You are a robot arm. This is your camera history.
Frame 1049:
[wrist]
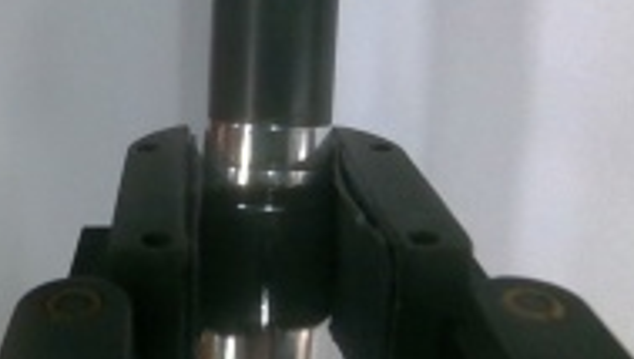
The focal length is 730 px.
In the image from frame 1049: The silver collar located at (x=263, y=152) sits 8 centimetres from the camera.
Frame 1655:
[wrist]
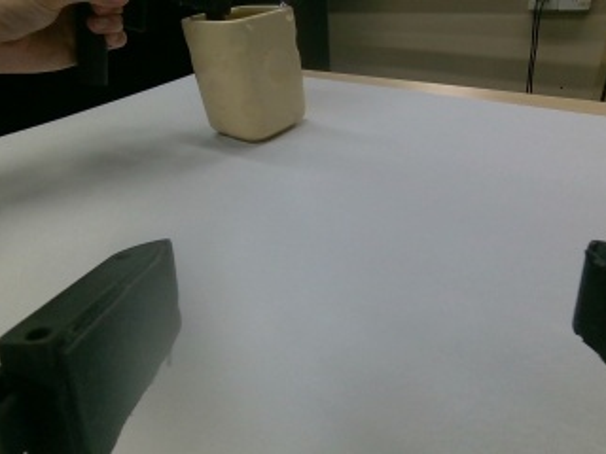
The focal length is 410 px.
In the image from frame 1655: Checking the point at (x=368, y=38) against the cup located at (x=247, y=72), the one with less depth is the cup located at (x=247, y=72).
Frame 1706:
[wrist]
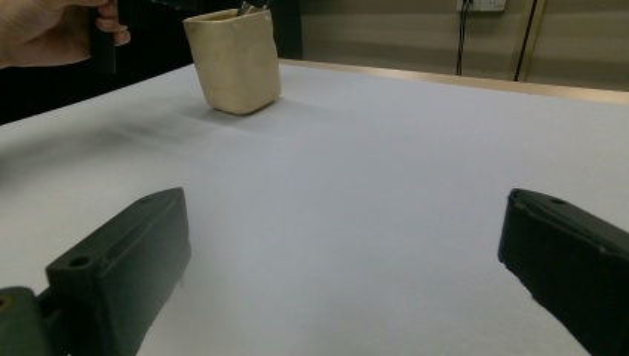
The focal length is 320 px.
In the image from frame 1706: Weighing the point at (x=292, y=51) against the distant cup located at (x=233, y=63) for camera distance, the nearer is the distant cup located at (x=233, y=63).
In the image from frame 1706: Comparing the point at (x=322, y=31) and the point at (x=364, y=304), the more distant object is the point at (x=322, y=31).
